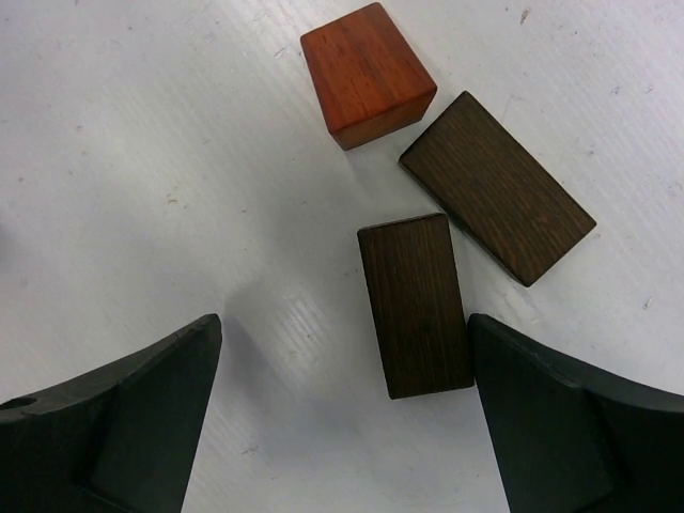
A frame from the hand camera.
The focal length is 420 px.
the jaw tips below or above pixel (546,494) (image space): Above.
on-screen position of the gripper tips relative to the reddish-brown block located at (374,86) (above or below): Below.
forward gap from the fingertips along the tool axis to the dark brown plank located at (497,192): 2 cm.
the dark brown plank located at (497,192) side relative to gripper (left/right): Right.
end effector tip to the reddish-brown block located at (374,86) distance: 8 cm.
